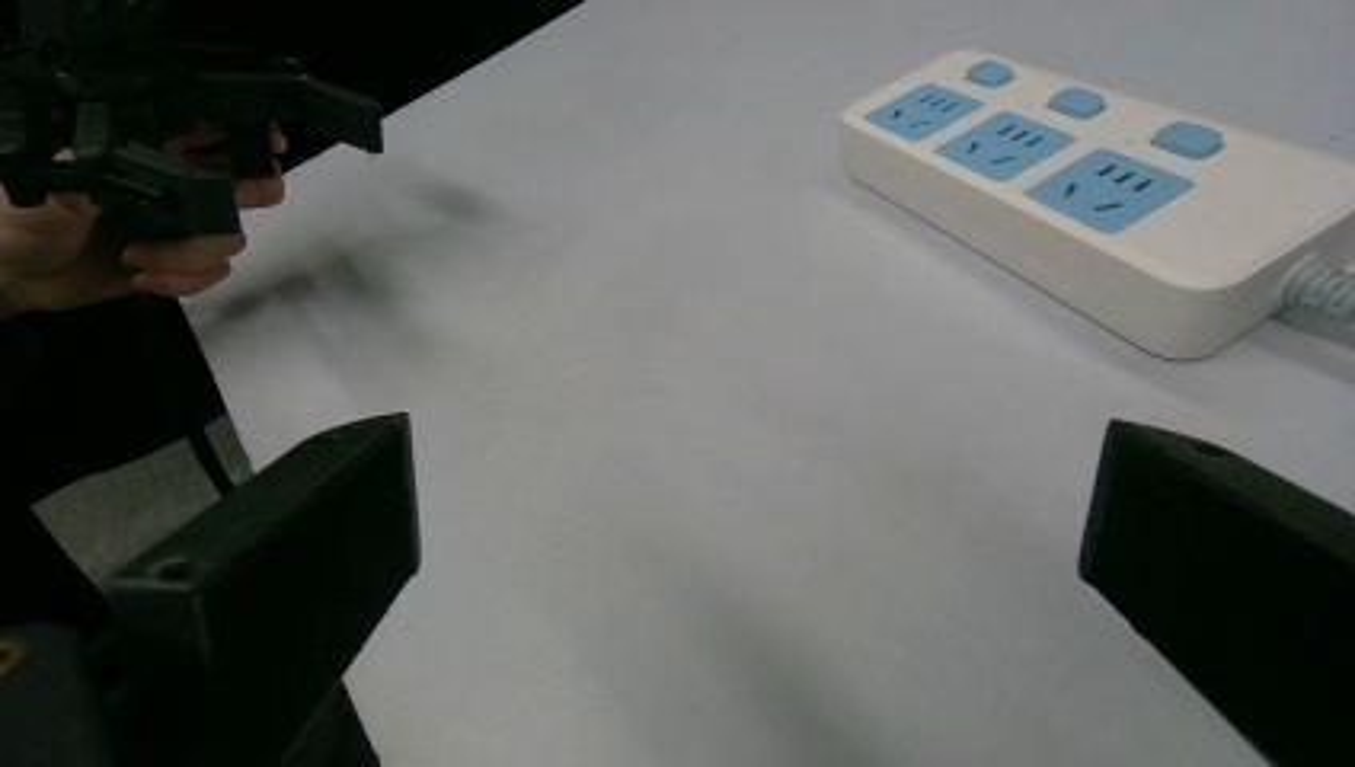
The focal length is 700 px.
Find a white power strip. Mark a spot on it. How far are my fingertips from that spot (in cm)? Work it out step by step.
Where the fingertips would meet: at (731, 423), depth ≈ 11.2 cm
White power strip: at (1155, 212), depth ≈ 20.0 cm
Forward = object depth − fingertip depth = 20.0 − 11.2 = 8.8 cm
Right of the fingertips ≈ 13.0 cm
Down from the fingertips ≈ -5.6 cm
Straight-line distance = √(forward² + right² + down²) = √(8.8² + 13.0² + (-5.6)²) = 16.7 cm
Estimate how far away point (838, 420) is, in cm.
22.0
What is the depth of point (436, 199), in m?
0.41
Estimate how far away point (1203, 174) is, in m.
0.20
